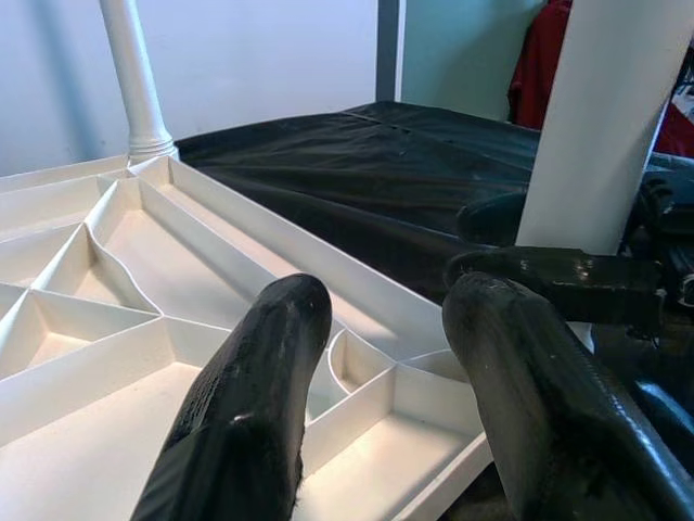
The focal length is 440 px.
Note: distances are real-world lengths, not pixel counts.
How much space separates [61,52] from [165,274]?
39.5 centimetres

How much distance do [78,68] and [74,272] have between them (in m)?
0.388

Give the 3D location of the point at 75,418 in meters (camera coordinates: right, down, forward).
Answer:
(-0.120, 0.067, 0.188)

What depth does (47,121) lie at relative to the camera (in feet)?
1.689

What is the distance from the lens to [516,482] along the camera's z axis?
0.068m

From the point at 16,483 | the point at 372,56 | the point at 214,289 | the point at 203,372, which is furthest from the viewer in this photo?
the point at 372,56

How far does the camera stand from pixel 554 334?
6.8 centimetres

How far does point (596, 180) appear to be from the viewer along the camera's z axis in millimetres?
150

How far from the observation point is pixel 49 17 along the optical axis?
0.492 m

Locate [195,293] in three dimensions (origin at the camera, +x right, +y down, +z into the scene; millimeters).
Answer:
(-98, 19, 275)

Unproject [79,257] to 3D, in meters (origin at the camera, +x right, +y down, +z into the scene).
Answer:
(-0.172, -0.003, 0.274)

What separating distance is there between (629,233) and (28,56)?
24.09 inches

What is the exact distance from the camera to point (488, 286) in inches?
3.35

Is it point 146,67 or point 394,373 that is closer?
point 394,373

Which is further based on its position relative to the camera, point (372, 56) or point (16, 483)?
point (372, 56)

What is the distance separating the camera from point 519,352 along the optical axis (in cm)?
6.8

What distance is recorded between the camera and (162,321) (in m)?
0.205

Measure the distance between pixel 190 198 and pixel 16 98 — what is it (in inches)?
10.37

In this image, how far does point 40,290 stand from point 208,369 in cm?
19.8

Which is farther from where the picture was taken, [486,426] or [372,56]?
[372,56]

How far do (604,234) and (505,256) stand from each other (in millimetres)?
39

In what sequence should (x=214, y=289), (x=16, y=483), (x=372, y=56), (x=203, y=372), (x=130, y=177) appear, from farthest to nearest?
(x=372, y=56), (x=130, y=177), (x=214, y=289), (x=16, y=483), (x=203, y=372)

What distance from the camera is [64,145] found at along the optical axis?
533 mm
